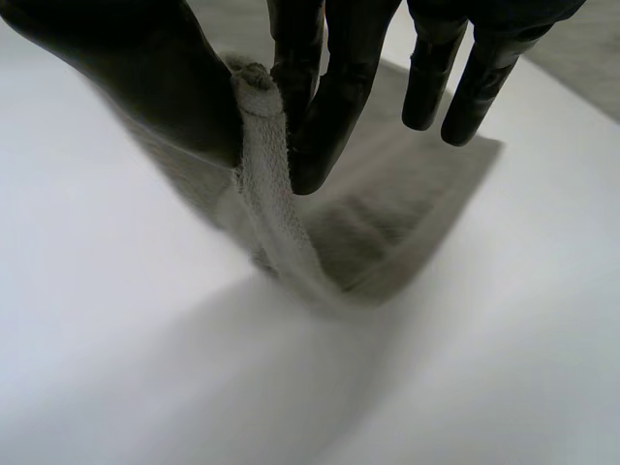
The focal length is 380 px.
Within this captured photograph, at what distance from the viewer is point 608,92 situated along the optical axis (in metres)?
0.518

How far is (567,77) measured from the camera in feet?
1.798

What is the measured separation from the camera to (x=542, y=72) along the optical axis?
560 millimetres

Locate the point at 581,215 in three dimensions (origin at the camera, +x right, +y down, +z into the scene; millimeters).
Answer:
(268, -14, 368)

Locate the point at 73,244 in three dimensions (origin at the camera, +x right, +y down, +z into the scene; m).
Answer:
(-0.171, 0.011, 0.277)

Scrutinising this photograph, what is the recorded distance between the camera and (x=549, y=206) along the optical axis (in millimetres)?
368

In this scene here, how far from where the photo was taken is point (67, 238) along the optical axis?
277 mm

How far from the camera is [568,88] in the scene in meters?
0.550

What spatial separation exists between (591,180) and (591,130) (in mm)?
123

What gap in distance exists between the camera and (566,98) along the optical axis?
525 mm

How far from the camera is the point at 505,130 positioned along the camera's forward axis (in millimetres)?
421

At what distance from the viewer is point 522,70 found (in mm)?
543

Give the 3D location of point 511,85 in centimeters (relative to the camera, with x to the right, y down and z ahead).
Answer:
(26.9, -18.8, 49.5)
